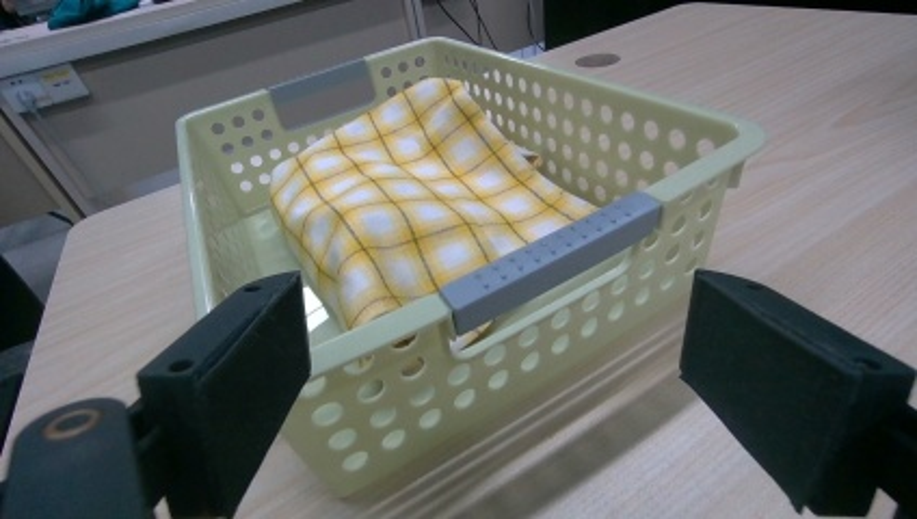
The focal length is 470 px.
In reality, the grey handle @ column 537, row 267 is 1.4 cm wide.
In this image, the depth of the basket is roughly 23.4 cm.
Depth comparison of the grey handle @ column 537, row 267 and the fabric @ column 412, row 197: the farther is the fabric.
